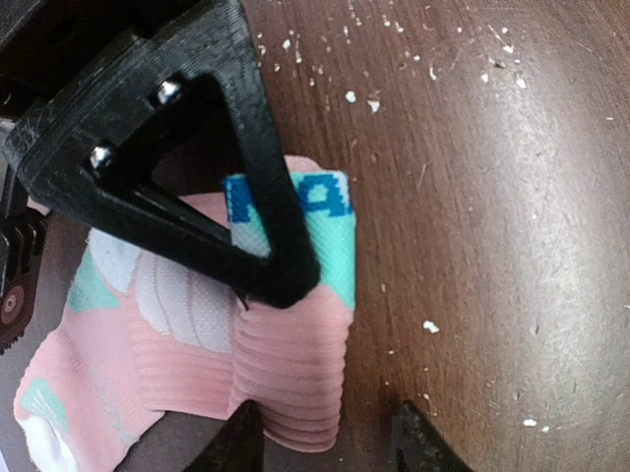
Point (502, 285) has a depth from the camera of 92 millimeters.
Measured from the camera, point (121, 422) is 135 millimeters away.
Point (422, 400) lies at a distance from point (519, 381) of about 33 millimeters.
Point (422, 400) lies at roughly 97 millimeters from the camera.
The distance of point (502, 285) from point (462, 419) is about 46 millimeters.
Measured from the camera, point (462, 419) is 93 millimeters away.
